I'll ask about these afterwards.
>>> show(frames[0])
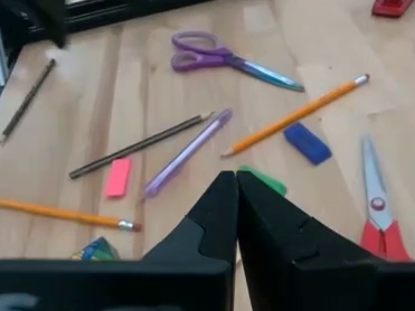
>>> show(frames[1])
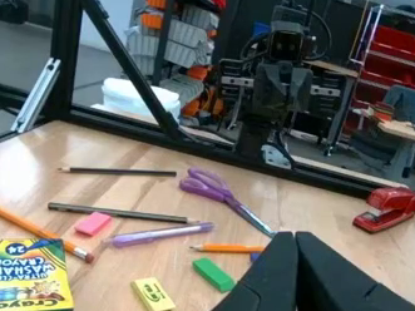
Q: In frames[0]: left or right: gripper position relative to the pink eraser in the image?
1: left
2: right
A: 2
